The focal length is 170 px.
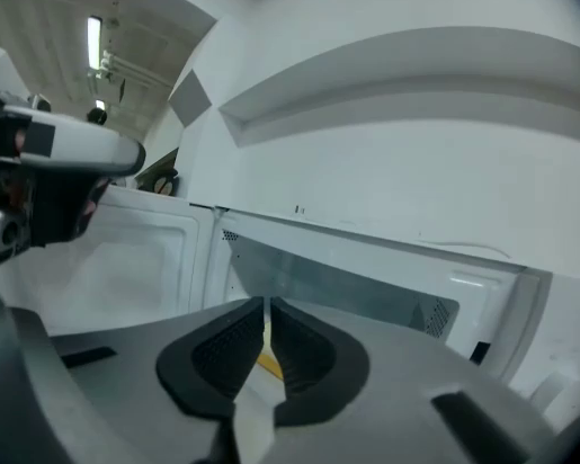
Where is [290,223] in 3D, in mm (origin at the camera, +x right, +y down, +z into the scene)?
(0, -8, 172)

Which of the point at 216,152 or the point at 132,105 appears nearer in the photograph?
the point at 216,152

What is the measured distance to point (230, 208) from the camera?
23.2 centimetres

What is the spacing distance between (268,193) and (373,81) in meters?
0.513

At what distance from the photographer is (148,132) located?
8.331 ft

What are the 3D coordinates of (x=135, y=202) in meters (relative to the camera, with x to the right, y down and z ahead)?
(-0.180, -0.032, 0.149)

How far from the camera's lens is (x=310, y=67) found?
1.227 feet

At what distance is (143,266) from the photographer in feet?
0.576

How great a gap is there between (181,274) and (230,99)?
0.720m

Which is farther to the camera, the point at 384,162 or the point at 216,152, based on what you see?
the point at 216,152

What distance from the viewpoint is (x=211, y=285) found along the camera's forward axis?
25.3cm

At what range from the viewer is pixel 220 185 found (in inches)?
28.76

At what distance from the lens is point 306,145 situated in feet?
1.725

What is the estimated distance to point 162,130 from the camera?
1599mm

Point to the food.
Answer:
[268,362]

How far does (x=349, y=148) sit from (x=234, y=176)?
531mm

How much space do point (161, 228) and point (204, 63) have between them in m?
0.866

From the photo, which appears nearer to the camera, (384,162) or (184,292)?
(184,292)
